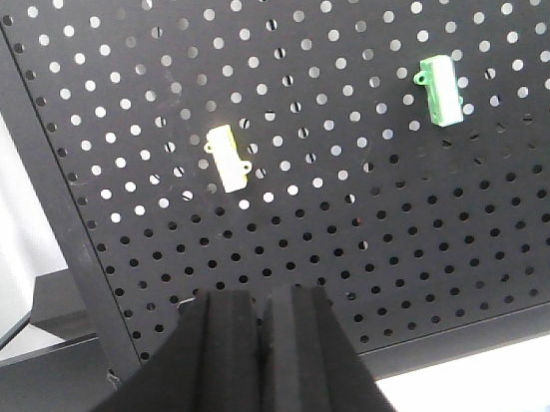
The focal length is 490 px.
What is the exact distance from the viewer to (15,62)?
0.272 m

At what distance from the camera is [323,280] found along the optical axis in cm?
31.5

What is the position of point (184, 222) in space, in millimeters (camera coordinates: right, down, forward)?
(-55, 10, 297)

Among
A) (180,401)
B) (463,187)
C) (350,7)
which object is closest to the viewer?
(180,401)

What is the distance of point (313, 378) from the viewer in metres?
0.079

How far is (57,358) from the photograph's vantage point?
352 mm

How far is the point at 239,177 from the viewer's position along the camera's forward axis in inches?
10.84

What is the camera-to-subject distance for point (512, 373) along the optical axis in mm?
313

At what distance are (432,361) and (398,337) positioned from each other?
0.092 ft

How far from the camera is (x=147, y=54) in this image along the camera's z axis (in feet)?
0.897

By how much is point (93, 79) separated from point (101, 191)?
2.55 inches

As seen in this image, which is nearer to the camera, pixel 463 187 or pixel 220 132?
pixel 220 132

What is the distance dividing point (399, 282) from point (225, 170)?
5.26 inches

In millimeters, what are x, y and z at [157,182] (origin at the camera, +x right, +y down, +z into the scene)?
(-70, -14, 293)

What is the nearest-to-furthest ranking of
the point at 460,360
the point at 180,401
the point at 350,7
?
the point at 180,401 < the point at 350,7 < the point at 460,360

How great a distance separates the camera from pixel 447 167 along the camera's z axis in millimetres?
294

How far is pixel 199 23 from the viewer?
0.885 ft

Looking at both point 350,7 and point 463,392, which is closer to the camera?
point 350,7

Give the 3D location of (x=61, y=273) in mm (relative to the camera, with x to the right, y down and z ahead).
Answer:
(-164, 52, 377)

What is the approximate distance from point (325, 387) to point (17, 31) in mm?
273

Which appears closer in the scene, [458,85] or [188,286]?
[458,85]

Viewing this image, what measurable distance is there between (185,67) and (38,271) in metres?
0.895

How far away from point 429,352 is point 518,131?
0.147 m
